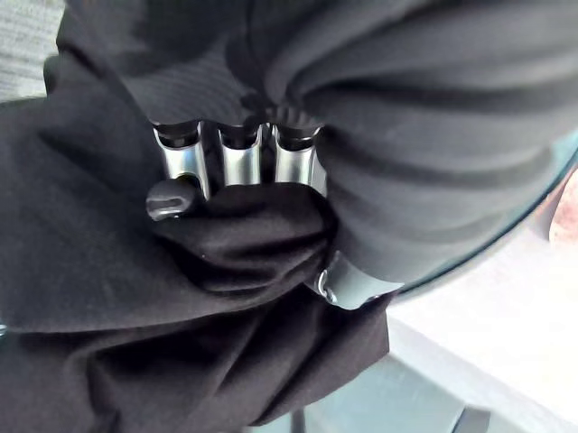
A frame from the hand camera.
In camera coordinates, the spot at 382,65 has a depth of 1.7 in.
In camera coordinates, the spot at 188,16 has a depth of 2.6 in.
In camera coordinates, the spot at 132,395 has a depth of 3.5 in.
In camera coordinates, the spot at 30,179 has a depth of 4.2 in.
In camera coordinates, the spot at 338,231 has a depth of 3.1 in.
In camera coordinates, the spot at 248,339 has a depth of 4.1 in.
